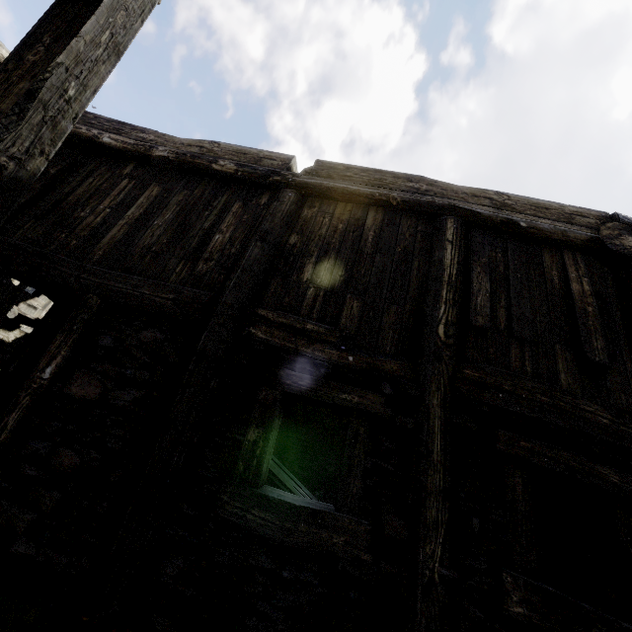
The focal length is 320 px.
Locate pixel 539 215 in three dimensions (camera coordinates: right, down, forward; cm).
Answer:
(316, -142, 447)

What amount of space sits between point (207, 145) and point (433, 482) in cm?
578

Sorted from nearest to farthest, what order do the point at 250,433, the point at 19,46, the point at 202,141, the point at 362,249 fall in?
the point at 19,46 < the point at 250,433 < the point at 362,249 < the point at 202,141

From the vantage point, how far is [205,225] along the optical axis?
4.46m

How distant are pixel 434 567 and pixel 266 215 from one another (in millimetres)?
4260

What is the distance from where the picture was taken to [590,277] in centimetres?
398

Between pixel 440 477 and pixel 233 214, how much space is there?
4.11 meters

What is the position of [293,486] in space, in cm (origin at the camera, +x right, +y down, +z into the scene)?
(-52, 399, 740)

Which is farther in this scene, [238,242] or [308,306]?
[238,242]

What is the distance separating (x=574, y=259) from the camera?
4.07 metres

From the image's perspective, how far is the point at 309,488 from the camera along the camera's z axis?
10500 mm

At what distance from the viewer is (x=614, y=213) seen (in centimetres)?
438

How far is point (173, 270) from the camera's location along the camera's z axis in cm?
411

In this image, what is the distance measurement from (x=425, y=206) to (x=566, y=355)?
2546mm

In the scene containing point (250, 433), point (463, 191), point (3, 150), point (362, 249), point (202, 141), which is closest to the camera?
point (3, 150)

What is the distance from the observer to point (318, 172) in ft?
16.4

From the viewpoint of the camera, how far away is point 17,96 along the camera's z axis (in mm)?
1765

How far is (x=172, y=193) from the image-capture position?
4832mm

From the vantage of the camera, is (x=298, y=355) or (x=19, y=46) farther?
(x=298, y=355)

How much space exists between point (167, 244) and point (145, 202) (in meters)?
0.97

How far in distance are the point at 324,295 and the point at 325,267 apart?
1.39 ft

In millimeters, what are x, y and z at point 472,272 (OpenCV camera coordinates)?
(1976, -555, 3990)

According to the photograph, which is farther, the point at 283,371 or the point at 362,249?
the point at 362,249
